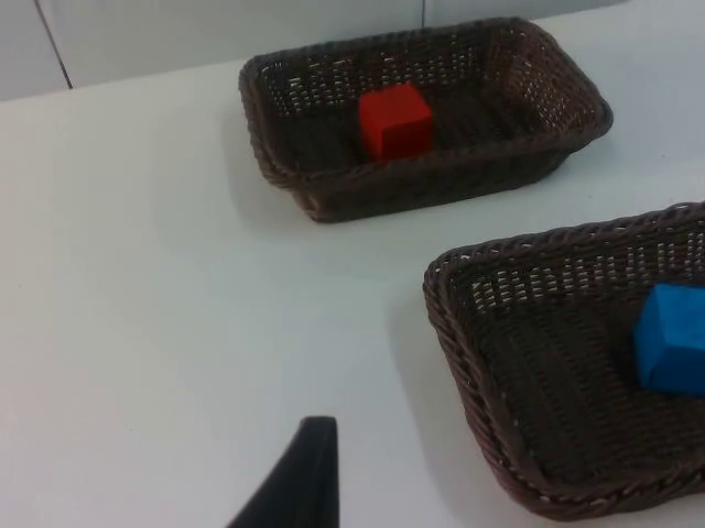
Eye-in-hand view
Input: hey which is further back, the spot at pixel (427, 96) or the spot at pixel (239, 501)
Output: spot at pixel (427, 96)
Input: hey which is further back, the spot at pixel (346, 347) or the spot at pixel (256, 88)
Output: spot at pixel (256, 88)
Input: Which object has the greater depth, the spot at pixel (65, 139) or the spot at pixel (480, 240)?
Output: spot at pixel (65, 139)
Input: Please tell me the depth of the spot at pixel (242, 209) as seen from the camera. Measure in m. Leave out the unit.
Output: 0.592
